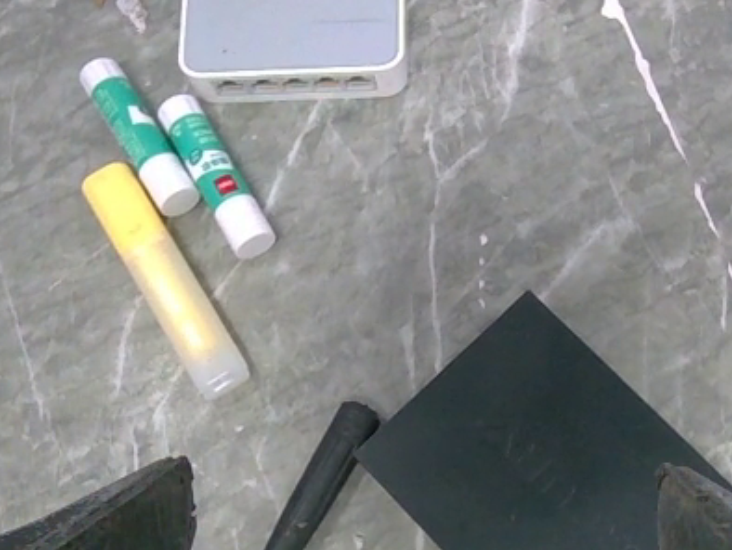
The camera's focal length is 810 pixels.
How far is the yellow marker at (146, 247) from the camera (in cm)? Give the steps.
True span ≈ 11.7 cm
Opposite edges: (100, 169), (230, 388)
Apparent span = √((230 − 100)² + (388 − 169)²) = 255 px
Distance = focal length × true span ÷ apparent span = 810 × 11.7 ÷ 255 = 37.2 cm
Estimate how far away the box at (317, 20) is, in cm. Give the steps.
True span ≈ 10.2 cm
Opposite edges: (183, 25), (404, 17)
Apparent span = √((404 − 183)² + (25 − 17)²) = 221 px
Distance = focal length × true span ÷ apparent span = 810 × 10.2 ÷ 221 = 37.4 cm
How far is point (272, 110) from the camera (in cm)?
38.3
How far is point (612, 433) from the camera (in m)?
0.321
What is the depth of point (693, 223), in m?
0.364
